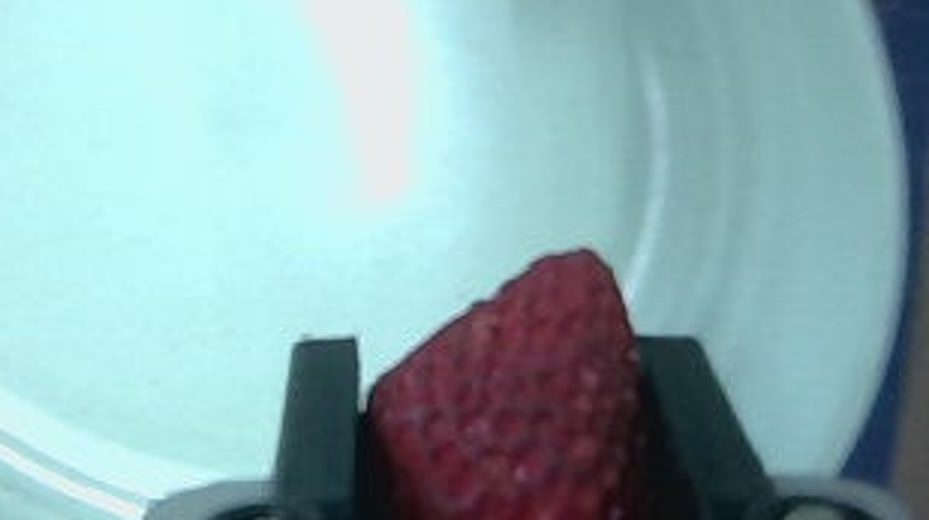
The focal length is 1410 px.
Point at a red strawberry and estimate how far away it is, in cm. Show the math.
Location: (506, 425)
Edges: (376, 463), (640, 452)
Span in the image = √((640 − 376)² + (463 − 452)²) = 264 px
Physical span ≈ 2.6 cm
Distance = focal length × physical span ÷ span in the image = 1410 × 2.6 ÷ 264 = 13.9 cm
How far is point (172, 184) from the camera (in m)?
0.212
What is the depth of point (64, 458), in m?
0.240
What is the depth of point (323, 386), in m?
0.141
